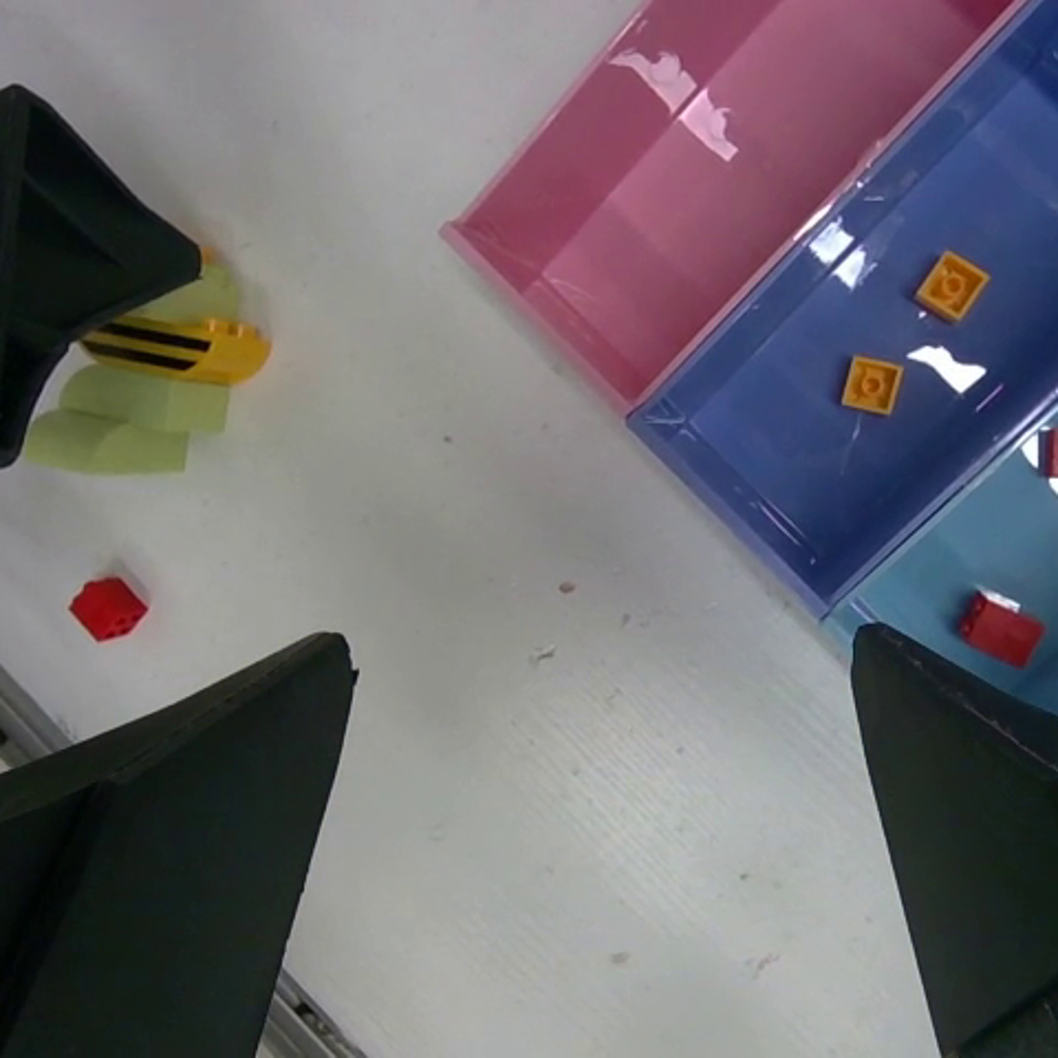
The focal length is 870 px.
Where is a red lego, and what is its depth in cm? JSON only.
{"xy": [104, 607], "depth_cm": 34.5}
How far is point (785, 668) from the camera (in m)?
0.307
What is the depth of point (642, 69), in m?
0.247
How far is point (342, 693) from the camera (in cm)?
14.6
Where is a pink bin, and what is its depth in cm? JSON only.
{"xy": [721, 120], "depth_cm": 28.9}
